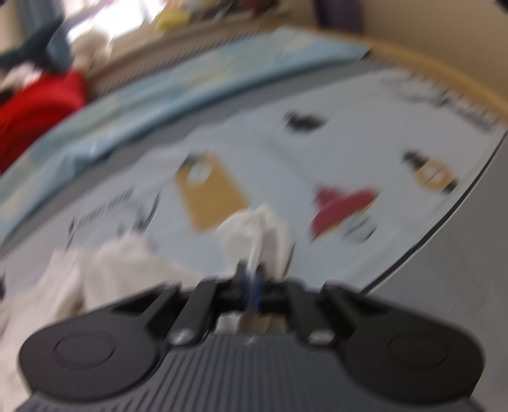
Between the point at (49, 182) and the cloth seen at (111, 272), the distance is 387 millimetres.
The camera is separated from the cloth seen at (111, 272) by 148 millimetres.
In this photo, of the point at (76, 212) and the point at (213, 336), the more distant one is the point at (76, 212).
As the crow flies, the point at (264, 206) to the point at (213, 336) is 177 millimetres.
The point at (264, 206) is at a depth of 228 millimetres.
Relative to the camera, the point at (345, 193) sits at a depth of 219 millimetres.
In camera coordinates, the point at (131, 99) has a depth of 487 millimetres.
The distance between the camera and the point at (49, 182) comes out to 351 millimetres.
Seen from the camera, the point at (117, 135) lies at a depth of 391 millimetres.
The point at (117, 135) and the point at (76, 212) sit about 178 millimetres from each other.
